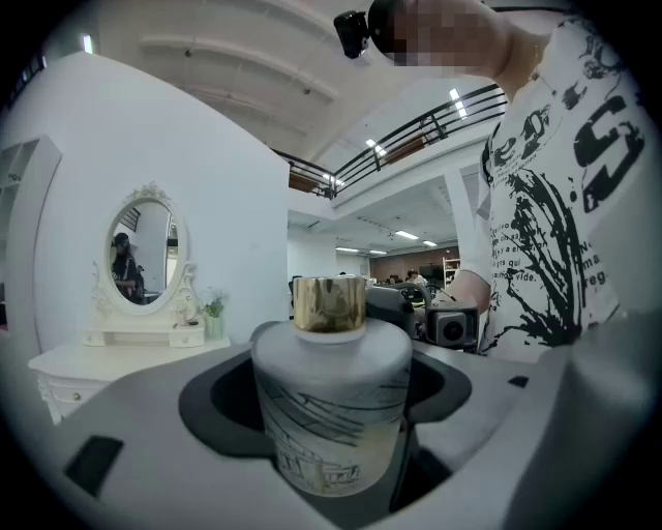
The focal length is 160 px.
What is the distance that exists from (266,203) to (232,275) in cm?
56.7

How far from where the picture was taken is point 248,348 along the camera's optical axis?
85 mm

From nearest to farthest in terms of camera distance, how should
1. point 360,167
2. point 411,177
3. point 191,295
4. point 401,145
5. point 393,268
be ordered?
point 191,295 < point 411,177 < point 401,145 < point 360,167 < point 393,268

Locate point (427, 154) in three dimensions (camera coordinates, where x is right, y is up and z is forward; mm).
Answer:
(1442, 1643, 1816)

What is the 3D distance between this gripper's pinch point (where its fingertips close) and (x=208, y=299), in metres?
0.81

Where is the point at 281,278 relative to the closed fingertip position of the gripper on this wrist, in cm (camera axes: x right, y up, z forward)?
(-35.4, -4.6, 96.7)

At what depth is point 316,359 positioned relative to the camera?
0.228ft

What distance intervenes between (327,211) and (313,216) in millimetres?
393

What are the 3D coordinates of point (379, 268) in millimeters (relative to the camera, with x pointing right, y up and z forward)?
(1841, -137, 5782)

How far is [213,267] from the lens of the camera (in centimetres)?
76.9

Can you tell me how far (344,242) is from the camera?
510.4 cm

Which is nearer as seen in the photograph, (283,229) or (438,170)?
(283,229)

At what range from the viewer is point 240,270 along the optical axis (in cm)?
88.0

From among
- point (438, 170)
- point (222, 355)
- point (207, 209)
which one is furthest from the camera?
point (438, 170)

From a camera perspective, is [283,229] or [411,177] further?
[411,177]

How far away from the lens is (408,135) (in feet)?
7.37

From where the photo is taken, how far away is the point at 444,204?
2846 mm

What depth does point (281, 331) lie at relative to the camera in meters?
0.09

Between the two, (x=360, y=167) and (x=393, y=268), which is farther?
(x=393, y=268)

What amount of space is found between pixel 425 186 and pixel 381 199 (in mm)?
803

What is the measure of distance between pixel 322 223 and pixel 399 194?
2.03 meters

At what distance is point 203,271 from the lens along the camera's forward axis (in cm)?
72.4

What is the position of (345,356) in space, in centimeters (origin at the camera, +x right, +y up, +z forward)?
(0.8, -4.6, 7.1)

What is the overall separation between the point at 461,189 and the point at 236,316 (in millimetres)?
2772

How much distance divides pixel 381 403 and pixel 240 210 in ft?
3.72

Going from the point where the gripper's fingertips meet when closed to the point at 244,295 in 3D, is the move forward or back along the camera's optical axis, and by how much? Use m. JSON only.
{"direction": "forward", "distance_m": 0.767}

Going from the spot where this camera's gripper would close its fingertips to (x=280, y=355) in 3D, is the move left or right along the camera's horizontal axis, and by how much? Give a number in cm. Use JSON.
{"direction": "left", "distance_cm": 3.5}
